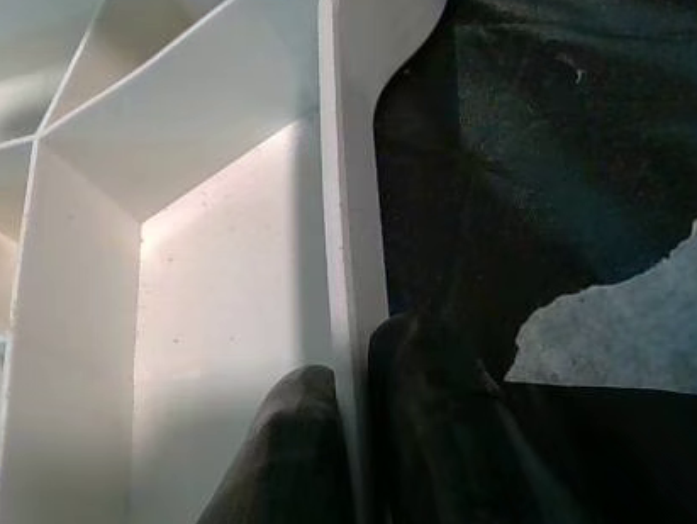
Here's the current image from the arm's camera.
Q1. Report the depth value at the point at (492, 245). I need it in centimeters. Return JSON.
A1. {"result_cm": 12.2}

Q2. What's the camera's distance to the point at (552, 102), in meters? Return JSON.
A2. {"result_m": 0.134}

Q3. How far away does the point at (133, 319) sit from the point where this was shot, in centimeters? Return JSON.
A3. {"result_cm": 14.2}

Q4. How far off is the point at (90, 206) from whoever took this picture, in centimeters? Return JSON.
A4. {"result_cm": 14.5}

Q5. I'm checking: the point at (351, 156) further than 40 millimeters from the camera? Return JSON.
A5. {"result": true}

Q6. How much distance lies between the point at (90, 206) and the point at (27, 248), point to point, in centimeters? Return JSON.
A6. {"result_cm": 2.2}

